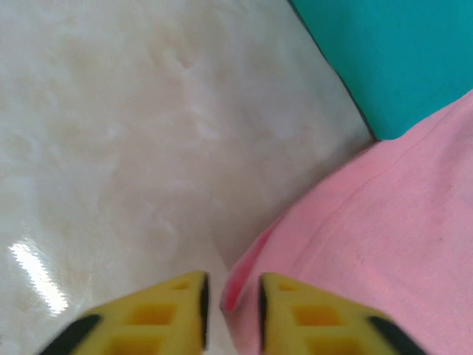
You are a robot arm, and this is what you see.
If arms enter from the left and right edges of the photo and the nearer arm always does the grasp, should the left arm take the pink cloth at [380, 236]? Answer: No.
Someone sharing the camera's viewpoint is told to glance toward the teal cloth at [400, 53]. With 12 o'clock straight ahead, should they glance nearer 3 o'clock or 9 o'clock? Answer: 3 o'clock.
